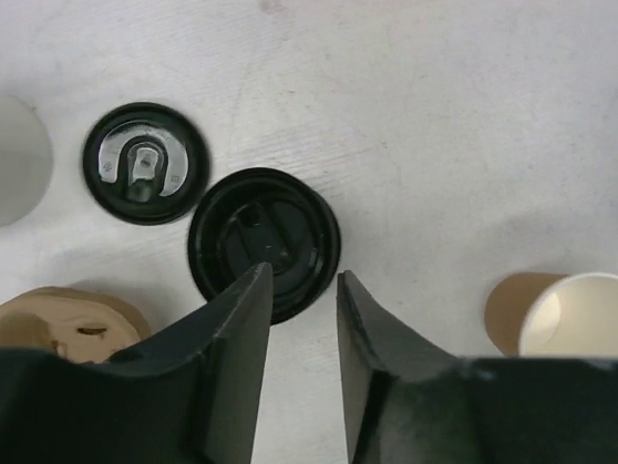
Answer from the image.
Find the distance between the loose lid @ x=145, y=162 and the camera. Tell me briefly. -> 0.327 meters.
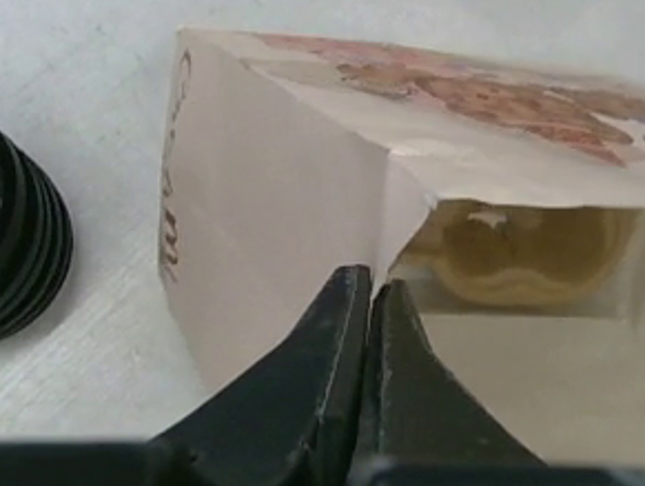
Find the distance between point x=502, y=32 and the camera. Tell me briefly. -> 0.473 meters.
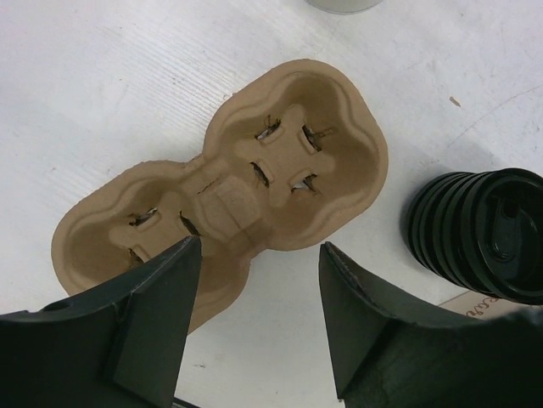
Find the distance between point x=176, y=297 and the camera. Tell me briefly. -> 0.114 meters.
